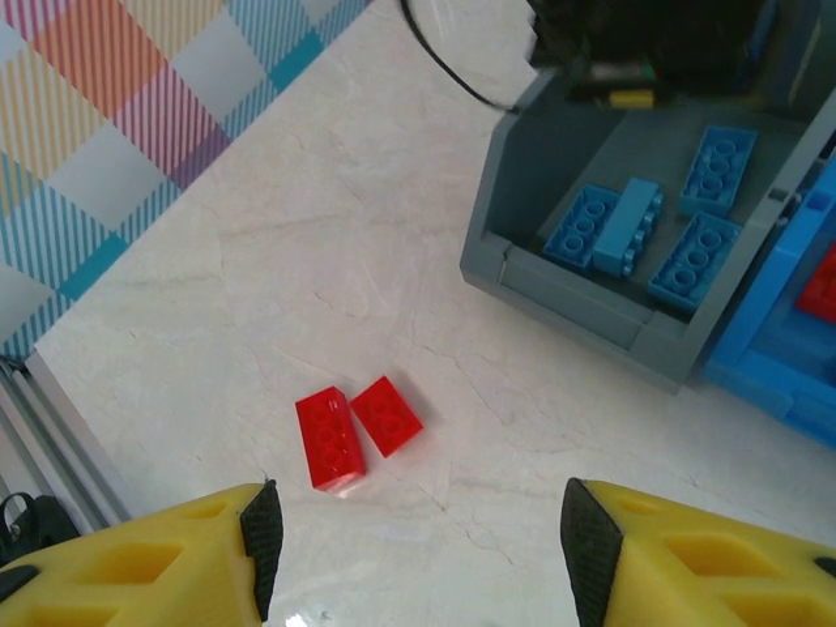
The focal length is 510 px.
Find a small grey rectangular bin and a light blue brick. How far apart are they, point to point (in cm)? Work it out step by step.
Small grey rectangular bin: at (550, 150), depth ≈ 34.3 cm
Light blue brick: at (625, 234), depth ≈ 33.3 cm
Difference in the image plane ≈ 7.4 cm
Depth difference = 34.3 − 33.3 = 1.0 cm
Distance = √(difference in the image plane² + depth difference²) = √(7.4² + 1.0²) = 7.5 cm
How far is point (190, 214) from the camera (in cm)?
52.6
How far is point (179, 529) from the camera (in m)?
0.07
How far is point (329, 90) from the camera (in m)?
0.55
